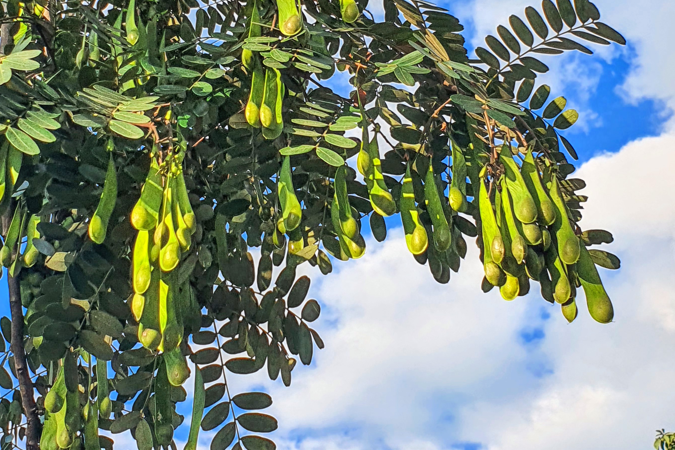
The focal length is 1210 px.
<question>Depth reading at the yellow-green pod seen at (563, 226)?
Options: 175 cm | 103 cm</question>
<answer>103 cm</answer>
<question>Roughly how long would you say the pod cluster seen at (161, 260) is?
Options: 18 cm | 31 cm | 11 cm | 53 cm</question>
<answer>18 cm</answer>
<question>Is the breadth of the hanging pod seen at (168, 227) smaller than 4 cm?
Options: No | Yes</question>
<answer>Yes</answer>
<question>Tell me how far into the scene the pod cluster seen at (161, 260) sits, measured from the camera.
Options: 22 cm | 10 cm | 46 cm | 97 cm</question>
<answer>97 cm</answer>
